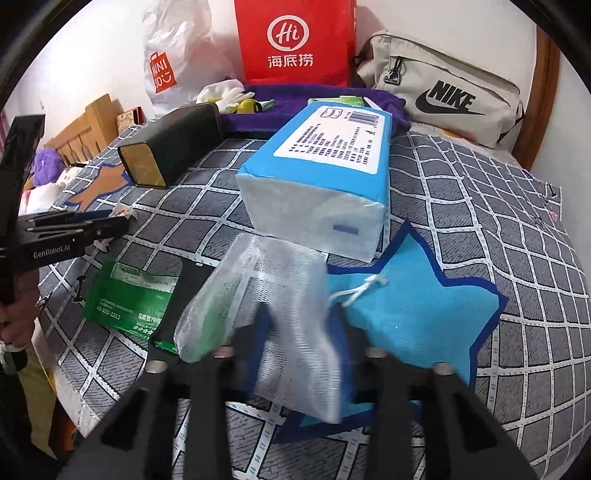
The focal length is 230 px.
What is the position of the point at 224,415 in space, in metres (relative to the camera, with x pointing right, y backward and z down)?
(-0.022, -0.050, 0.047)

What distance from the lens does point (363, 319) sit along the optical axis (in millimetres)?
122

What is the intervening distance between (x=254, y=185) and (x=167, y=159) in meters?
0.149

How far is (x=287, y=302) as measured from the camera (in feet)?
0.416

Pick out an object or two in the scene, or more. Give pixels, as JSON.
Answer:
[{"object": "mesh pouch", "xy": [266, 295]}]

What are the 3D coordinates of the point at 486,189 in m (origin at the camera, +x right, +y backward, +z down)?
(0.232, -0.205, -0.077)

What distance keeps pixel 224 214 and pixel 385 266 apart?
0.133 meters

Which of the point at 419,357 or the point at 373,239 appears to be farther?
the point at 373,239

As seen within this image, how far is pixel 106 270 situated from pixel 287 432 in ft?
0.603

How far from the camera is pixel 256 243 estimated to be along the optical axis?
0.151m

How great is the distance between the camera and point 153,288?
0.137 meters

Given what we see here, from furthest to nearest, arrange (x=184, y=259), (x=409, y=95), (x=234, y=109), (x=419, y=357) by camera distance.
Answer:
(x=409, y=95) → (x=234, y=109) → (x=184, y=259) → (x=419, y=357)

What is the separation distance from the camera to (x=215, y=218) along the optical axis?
179 millimetres

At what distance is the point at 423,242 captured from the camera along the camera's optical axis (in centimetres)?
15.6

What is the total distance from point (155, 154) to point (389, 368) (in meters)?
0.255

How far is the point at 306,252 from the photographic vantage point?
14.7 centimetres

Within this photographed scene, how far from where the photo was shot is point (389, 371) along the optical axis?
66 millimetres

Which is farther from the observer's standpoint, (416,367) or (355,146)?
(355,146)
